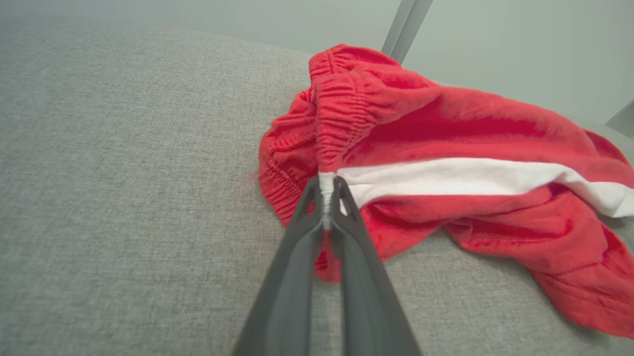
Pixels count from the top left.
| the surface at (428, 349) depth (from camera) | 105 mm |
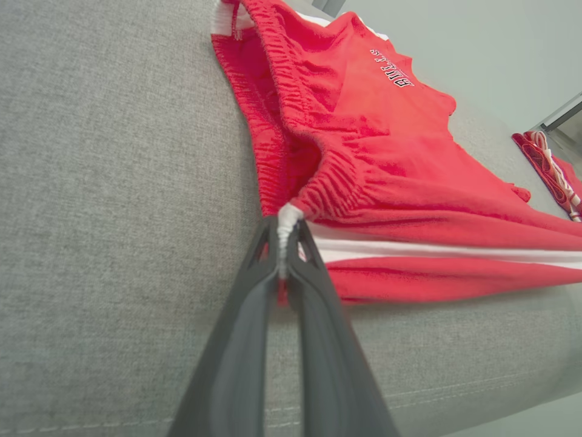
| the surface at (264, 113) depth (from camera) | 174 mm |
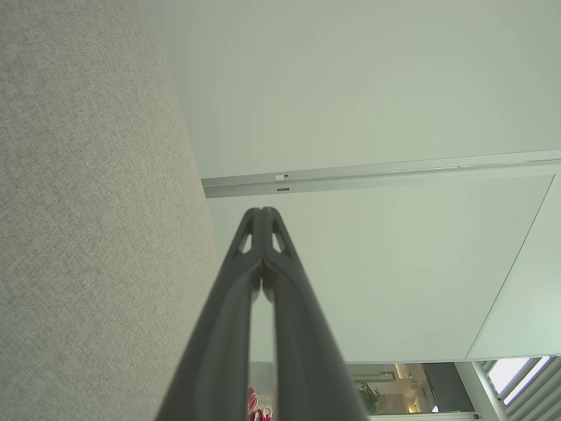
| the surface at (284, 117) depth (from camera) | 706 mm |
